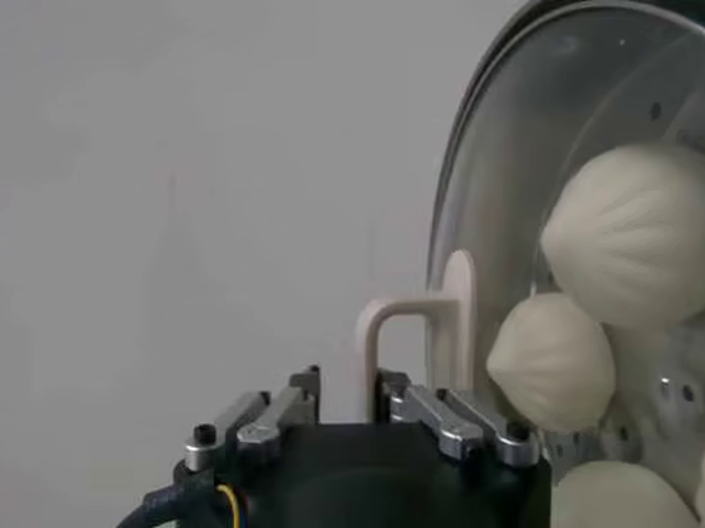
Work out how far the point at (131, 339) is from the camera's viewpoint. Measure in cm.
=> around 49.5 centimetres
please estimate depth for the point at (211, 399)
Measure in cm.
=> around 50.1 centimetres
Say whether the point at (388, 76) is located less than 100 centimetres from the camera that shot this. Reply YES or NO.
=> YES
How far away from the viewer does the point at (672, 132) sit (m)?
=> around 0.209 metres
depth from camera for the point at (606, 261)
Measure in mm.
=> around 190 millimetres
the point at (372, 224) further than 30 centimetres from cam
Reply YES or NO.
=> YES
